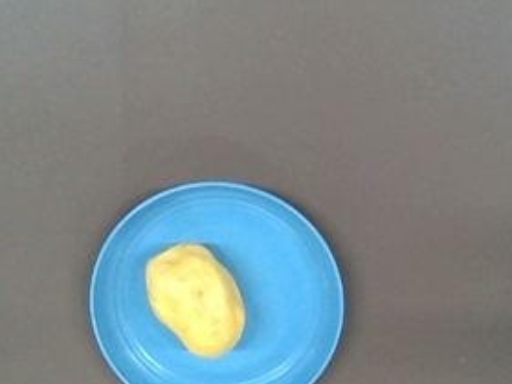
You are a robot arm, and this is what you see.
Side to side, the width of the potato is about 6 centimetres.
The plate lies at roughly 57 centimetres from the camera.
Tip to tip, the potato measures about 9 centimetres.
